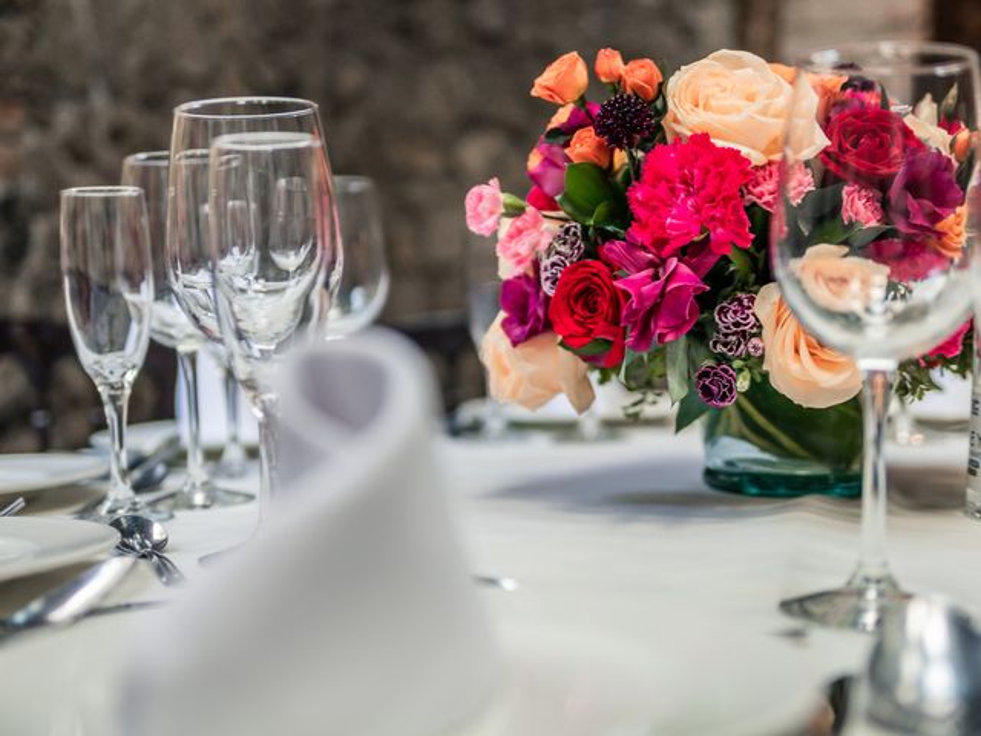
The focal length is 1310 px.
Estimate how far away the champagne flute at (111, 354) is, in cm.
103.6
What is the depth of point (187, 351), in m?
1.189
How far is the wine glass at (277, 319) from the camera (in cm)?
84.6
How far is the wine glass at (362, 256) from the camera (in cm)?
159.2
